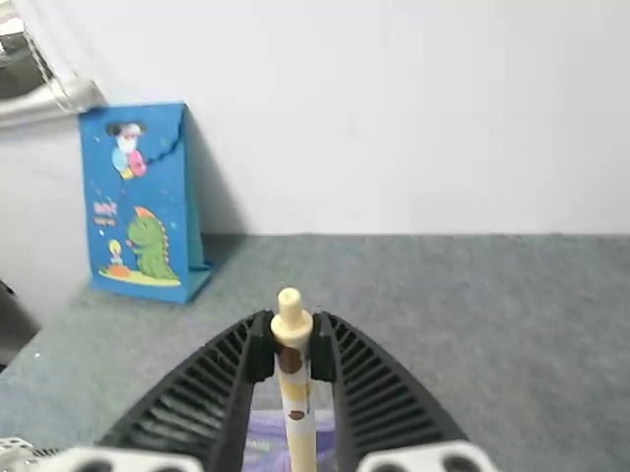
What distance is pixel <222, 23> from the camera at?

Looks like 19.4 in.

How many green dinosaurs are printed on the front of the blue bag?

There is one green dinosaur on the front of the bag.

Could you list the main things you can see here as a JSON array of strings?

["blue paper bag", "cream stick with brown spots", "black gripper fingers", "purple object", "grey surface", "white wall"]

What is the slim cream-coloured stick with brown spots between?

The two black gripper fingers

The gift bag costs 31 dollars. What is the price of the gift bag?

31 dollars

